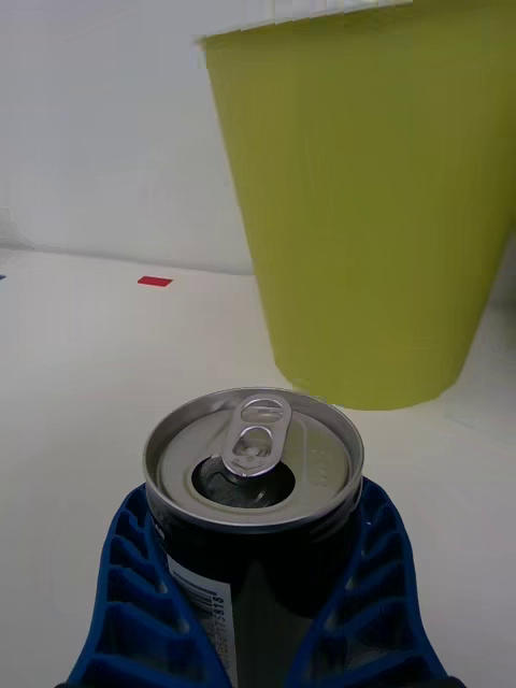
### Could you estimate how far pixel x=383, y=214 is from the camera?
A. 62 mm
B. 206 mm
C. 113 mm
B

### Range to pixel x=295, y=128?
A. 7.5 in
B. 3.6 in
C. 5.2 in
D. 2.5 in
A

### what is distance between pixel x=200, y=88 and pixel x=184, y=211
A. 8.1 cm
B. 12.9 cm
B

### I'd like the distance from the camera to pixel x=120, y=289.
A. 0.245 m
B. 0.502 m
B

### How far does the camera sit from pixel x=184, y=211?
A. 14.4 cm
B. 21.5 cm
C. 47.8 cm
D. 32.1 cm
C

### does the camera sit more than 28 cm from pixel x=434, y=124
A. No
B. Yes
A

